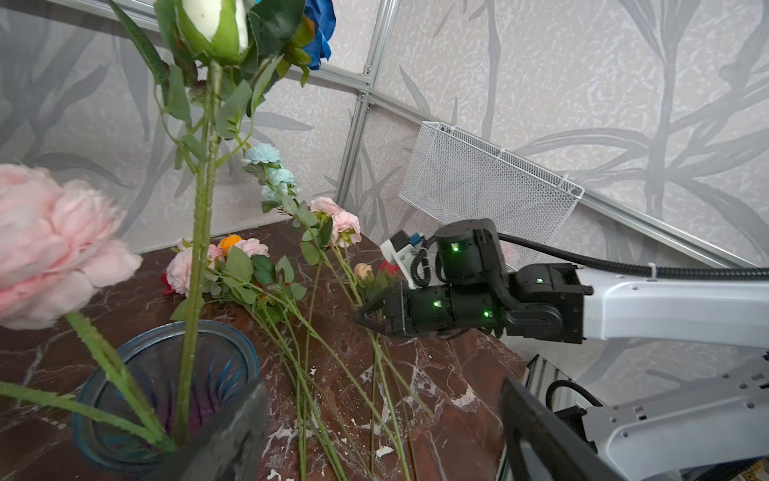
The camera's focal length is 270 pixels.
If the vase located at 118,451 and the pink flower located at 345,231 were both pushed rightward across the camera's view, which of the pink flower located at 345,231 or the vase located at 118,451 would be in the lead? The pink flower
Starting your eye at the pink flower located at 345,231 in the image and moving it to the cream rosebud located at 212,24, does your gaze move right or left? Left
In a depth visualization where nearer surfaces are drawn brighter, which would appear darker, the pink flower located at 345,231 or the vase located at 118,451? The pink flower
Under the convention that brightness falls off with distance from the lens in a depth image, which object shows up more dimly, the pink flower located at 345,231 or the cream rosebud located at 212,24? The pink flower
Zoomed in at the bottom of this image and scrolling up, which of the vase located at 118,451 or the cream rosebud located at 212,24 comes into view first? The vase
If the gripper slid straight sideways into the cream rosebud located at 212,24, which side of the cream rosebud located at 212,24, as the camera sees it, would not take the hit, left or right? Left
